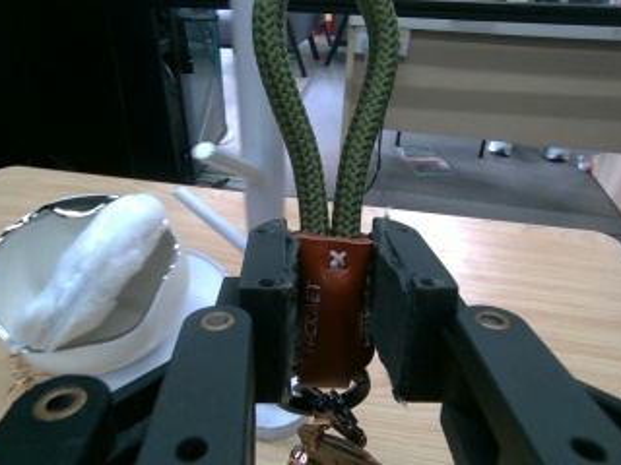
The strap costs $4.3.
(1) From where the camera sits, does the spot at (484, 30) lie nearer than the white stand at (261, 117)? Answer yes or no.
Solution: No.
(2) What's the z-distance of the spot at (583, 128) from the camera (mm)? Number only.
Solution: 1466
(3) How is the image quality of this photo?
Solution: Slightly soft and grainy
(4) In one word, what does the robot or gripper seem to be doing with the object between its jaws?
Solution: Holding
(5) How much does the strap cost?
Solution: $4.3
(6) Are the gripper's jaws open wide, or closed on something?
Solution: Closed on something
